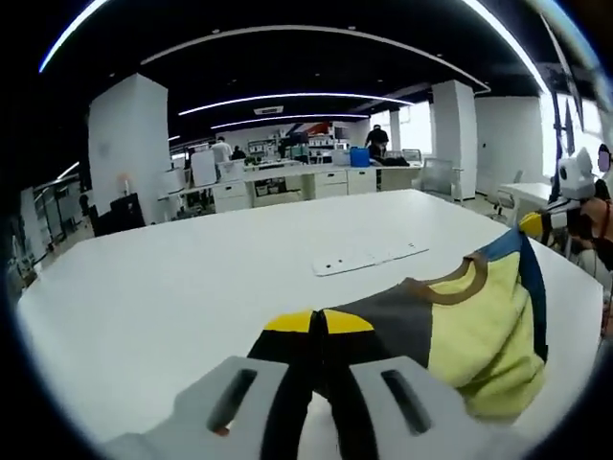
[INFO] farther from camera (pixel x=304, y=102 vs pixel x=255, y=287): pixel x=304, y=102
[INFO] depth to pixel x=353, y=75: 11.4 ft
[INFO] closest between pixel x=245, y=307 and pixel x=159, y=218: pixel x=245, y=307
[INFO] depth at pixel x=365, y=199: 3.0 ft
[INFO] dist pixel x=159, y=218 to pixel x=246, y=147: 15.1 ft
